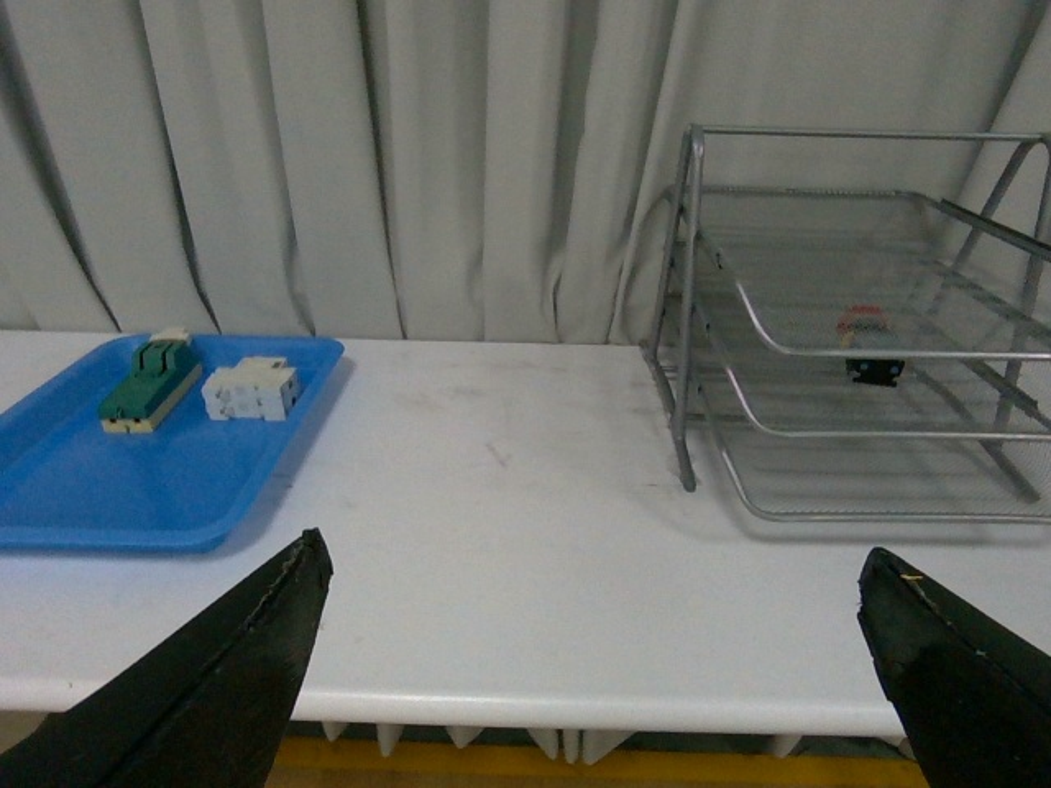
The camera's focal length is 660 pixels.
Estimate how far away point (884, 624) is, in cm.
9.3
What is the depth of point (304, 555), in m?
0.09
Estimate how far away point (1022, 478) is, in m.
0.56
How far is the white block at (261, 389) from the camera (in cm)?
57.2
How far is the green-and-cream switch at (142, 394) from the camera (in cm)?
65.5
